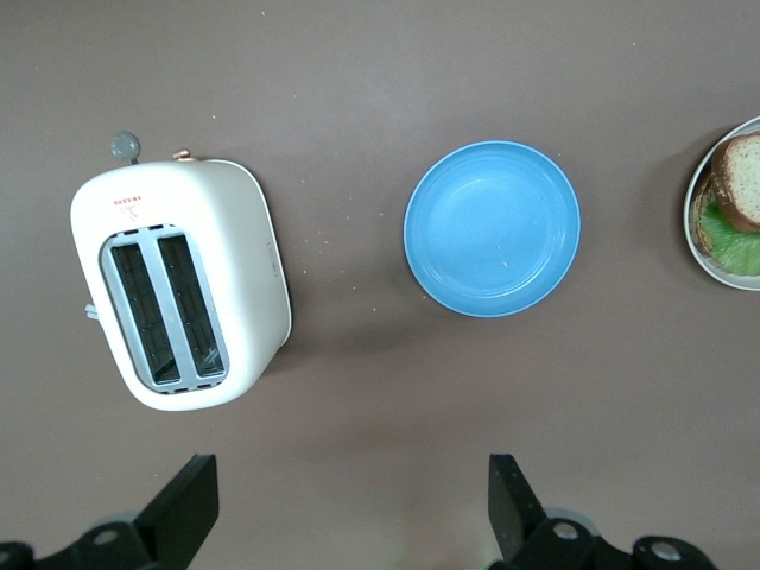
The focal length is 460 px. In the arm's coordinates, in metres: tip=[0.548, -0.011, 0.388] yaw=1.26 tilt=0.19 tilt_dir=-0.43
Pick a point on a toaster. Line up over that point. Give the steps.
Toaster: at (175, 240)
Spot straight below the gripper: (382, 250)
Offset right in the picture ≈ -0.183 m
Offset up in the picture ≈ 0.038 m
Picture right, in the arm's axes = (cos(yaw), sin(yaw)) = (cos(1.26), sin(1.26)) = (0.306, 0.952)
Picture up, in the arm's axes = (-sin(yaw), cos(yaw)) = (-0.952, 0.306)
Move = offset right · picture right + offset up · picture up = -0.183 · (0.306, 0.952) + 0.038 · (-0.952, 0.306) = (-0.092, -0.163) m
Target = tip + move = (0.548, -0.011) + (-0.092, -0.163) = (0.456, -0.174) m
Length of the move = √((-0.092)² + (-0.163)²) = 0.187 m
Lined up before the move (within 0.02 m)? 0.187 ≥ 0.02, so no
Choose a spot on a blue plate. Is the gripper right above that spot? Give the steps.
Blue plate: at (492, 225)
Spot straight below the gripper: (382, 250)
Offset right in the picture ≈ 0.128 m
Offset up in the picture ≈ 0.030 m
Picture right, in the arm's axes = (cos(yaw), sin(yaw)) = (cos(1.26), sin(1.26)) = (0.306, 0.952)
Picture up, in the arm's axes = (-sin(yaw), cos(yaw)) = (-0.952, 0.306)
Move = offset right · picture right + offset up · picture up = 0.128 · (0.306, 0.952) + 0.030 · (-0.952, 0.306) = (0.011, 0.131) m
Target = tip + move = (0.548, -0.011) + (0.011, 0.131) = (0.559, 0.120) m
Length of the move = √(0.011² + 0.131²) = 0.131 m
Lined up (within 0.02 m)? 0.131 ≥ 0.02, so no
